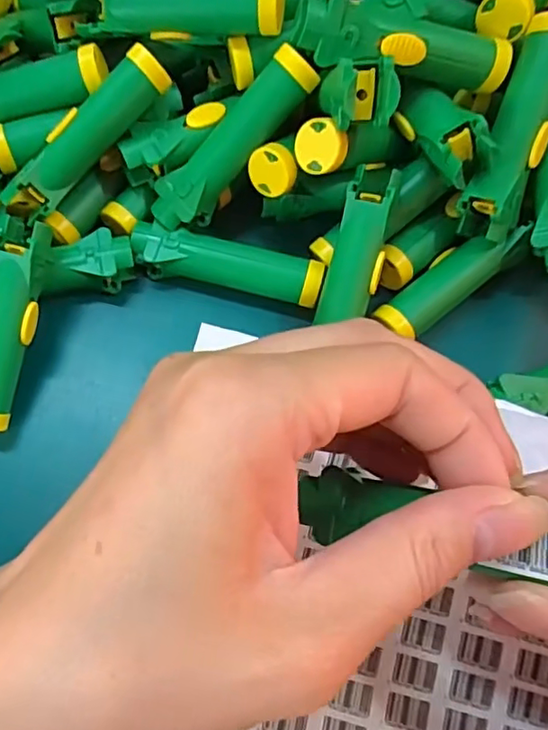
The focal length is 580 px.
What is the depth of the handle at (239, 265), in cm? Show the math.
Opposite edges: (130, 244), (321, 283)
True size ≈ 8.3 cm
Size in the image = √((321 - 130)² + (283 - 244)²) = 195 px
Distance from the camera = focal length × true size / size in the image = 580 × 8.3 / 195 = 24.7 cm
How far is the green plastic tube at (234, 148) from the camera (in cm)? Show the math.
Opposite edges: (308, 63), (159, 224)
True size ≈ 8.8 cm
Size in the image = √((308 - 159)² + (224 - 63)²) = 219 px
Distance from the camera = focal length × true size / size in the image = 580 × 8.8 / 219 = 23.3 cm
